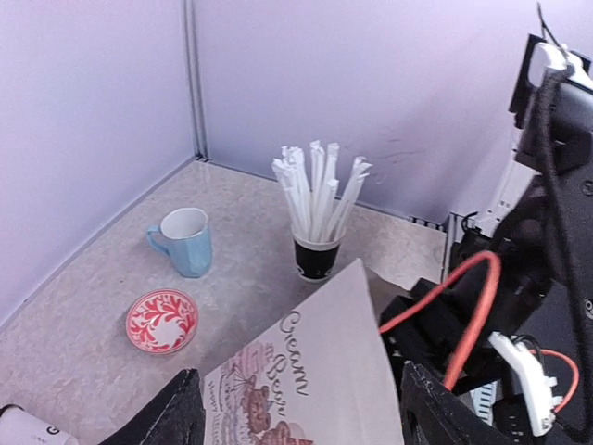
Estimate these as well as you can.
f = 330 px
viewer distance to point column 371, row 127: 72.6 cm.
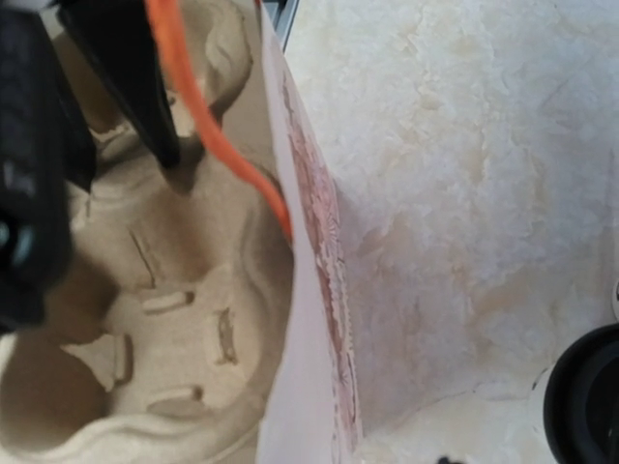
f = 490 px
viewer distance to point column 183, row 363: 15.9 cm.
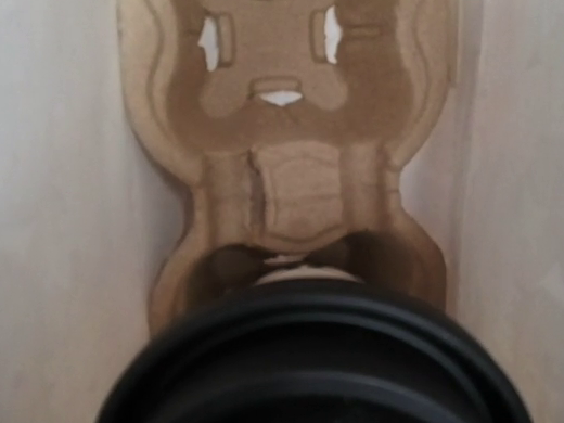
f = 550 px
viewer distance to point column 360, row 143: 15.7 cm.
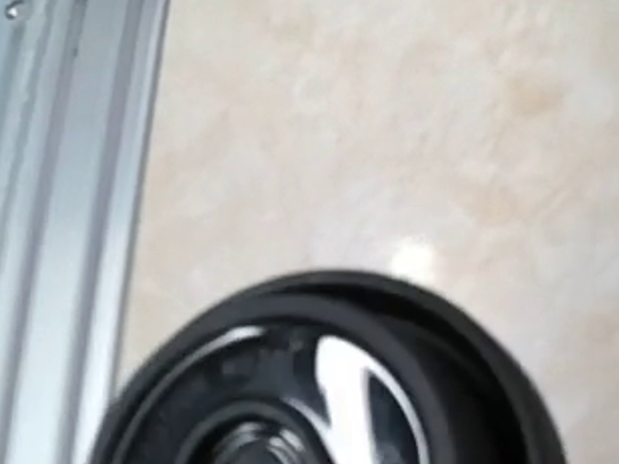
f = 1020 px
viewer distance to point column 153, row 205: 35.7 cm.
